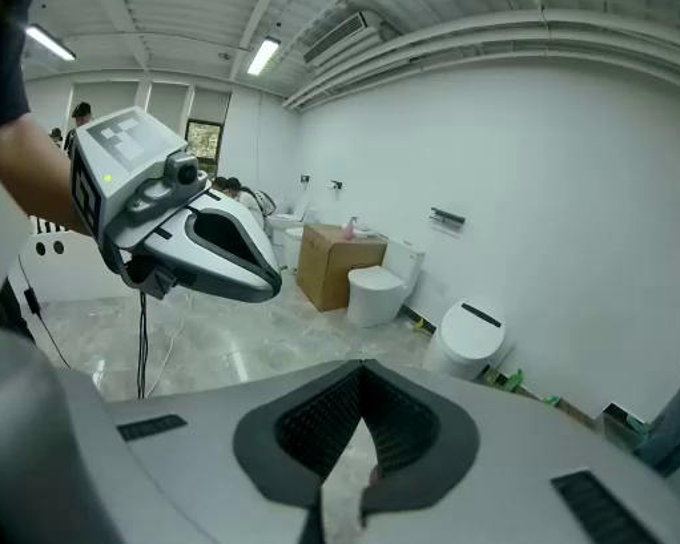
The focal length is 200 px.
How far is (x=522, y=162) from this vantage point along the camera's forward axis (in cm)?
100.1

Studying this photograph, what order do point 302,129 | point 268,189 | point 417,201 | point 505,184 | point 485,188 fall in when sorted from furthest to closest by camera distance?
point 268,189
point 302,129
point 417,201
point 485,188
point 505,184

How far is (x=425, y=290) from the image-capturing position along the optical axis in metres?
1.87

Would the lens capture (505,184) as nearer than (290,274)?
Yes

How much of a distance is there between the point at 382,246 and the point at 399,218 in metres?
0.42

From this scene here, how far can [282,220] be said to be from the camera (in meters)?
3.19

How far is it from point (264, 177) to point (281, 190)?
1.790 ft

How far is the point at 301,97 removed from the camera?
3338mm

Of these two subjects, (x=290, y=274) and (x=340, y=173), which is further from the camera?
(x=340, y=173)

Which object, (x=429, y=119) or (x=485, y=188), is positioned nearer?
(x=485, y=188)

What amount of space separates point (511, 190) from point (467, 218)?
0.42m

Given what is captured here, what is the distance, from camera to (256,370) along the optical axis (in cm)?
120.2

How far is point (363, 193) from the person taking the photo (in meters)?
2.54

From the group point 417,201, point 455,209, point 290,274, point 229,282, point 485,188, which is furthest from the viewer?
point 290,274

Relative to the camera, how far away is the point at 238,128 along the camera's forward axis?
384.2 centimetres

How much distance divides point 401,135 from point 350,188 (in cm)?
105.4

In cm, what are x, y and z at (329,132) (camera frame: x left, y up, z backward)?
(24.8, 250.9, -319.0)

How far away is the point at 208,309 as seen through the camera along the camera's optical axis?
161.0cm

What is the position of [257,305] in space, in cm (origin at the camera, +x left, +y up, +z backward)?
(76.1, -30.7, -181.3)

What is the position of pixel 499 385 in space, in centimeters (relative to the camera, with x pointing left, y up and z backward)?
(-129.4, -97.2, -124.9)

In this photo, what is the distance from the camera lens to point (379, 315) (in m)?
1.78

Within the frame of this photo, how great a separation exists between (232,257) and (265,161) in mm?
5358

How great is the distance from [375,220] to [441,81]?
5.670 feet
